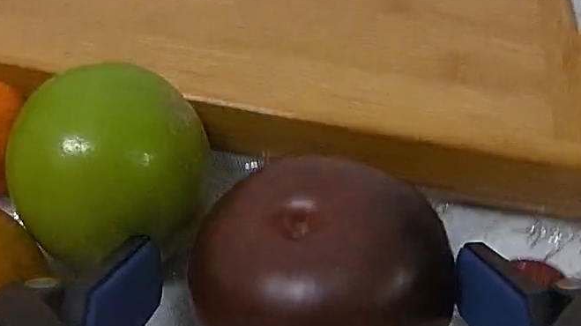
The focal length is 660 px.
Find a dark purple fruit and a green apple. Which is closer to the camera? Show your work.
Dark purple fruit: at (322, 274), depth ≈ 11.9 cm
Green apple: at (107, 146), depth ≈ 15.4 cm
Depths: 11.9 < 15.4
Answer: dark purple fruit
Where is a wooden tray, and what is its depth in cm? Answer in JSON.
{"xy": [391, 19], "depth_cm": 27.3}
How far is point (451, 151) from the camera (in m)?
0.186
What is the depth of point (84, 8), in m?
0.273
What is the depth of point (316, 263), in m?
0.120
